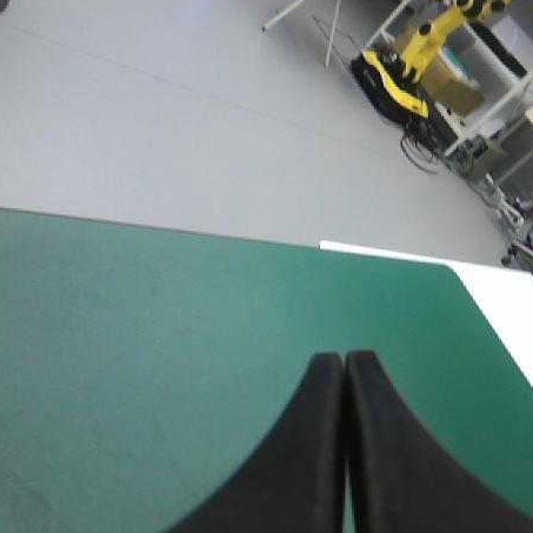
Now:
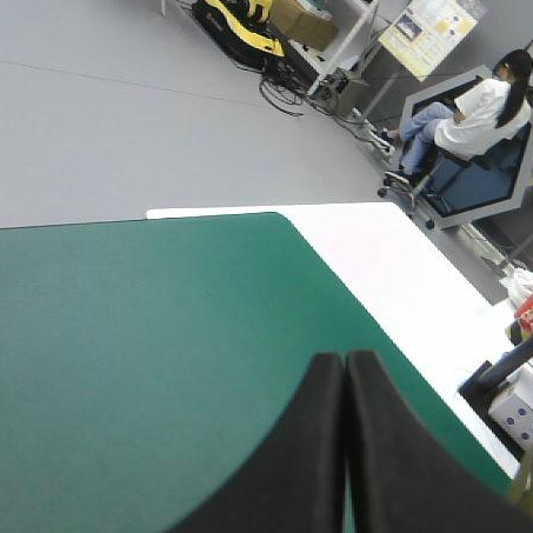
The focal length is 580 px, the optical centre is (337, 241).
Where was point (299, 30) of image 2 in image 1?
[446, 94]
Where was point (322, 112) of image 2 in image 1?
[456, 174]
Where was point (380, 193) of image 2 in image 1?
[504, 262]
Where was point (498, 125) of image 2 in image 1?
out of view
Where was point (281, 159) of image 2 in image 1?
[413, 213]
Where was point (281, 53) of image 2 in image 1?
[426, 114]
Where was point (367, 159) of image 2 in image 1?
[494, 226]
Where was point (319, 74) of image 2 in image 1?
[458, 138]
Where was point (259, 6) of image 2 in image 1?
[413, 69]
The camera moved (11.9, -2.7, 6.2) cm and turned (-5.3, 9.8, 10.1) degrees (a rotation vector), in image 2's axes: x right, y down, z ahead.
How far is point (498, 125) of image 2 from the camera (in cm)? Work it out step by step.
Same point in image 1: out of view, so can't triangulate
Depth: about 372.7 cm
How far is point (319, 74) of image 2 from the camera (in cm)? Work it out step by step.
Same point in image 1: (458, 138)
Lens distortion: small
Corrected for the turn = (458, 138) rotated by (5.3, -9.8, -10.1) degrees = (334, 73)
Parallax in x = 334 - 319 = 15 px
Pixels from centre = 334 - 337 = -3 px
Depth = (focal length * move right - pixels from centre * move ahead) / parallax = (580 * 11.9 - (-3) * 6.2) / 15 = (6902 - (-18.6)) / 15 = 6920.6 / 15 = 461.4 cm
